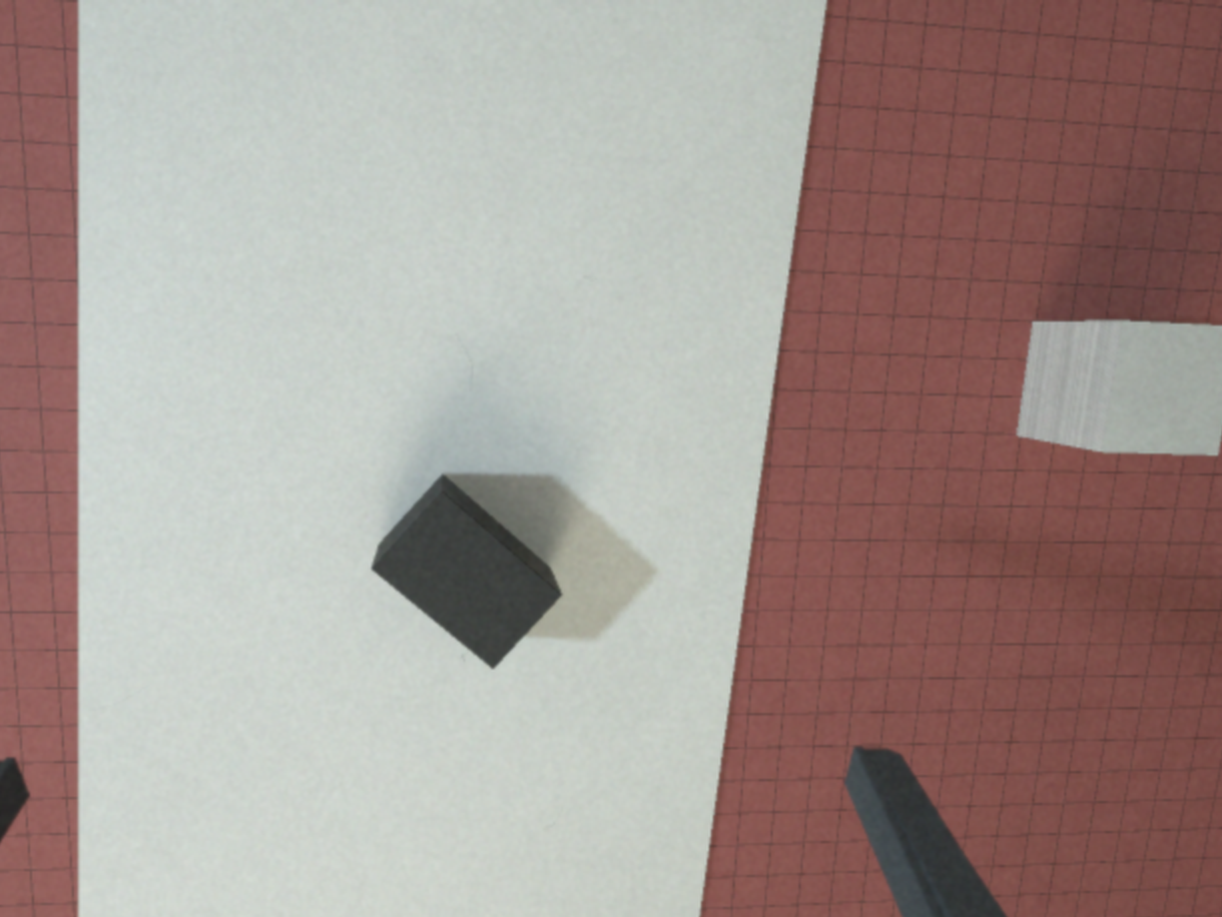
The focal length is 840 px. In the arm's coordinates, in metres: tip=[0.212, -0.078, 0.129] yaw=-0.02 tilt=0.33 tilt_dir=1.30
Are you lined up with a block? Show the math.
Block: at (466, 572)
Going straight down, the gripper lands at: (444, 528)
Offset right in the image ~ 0.006 m
Offset up in the image ~ -0.013 m
Image right, in the arm's axes = (cos(yaw), sin(yaw)) = (cos(-0.02), sin(-0.02)) = (1.000, -0.020)
Image up, in the arm's axes = (-sin(yaw), cos(yaw)) = (0.020, 1.000)
Move = offset right * image right + offset up * image up = 0.006 * (1.000, -0.020) + (-0.013) * (0.020, 1.000) = (0.006, -0.013) m
Target = tip + move = (0.212, -0.078) + (0.006, -0.013) = (0.218, -0.091) m
Distance to move = sqrt(0.006**2 + (-0.013)**2) = 0.014 m
Lined up (within 0.02 m)? 0.014 < 0.02, so yes
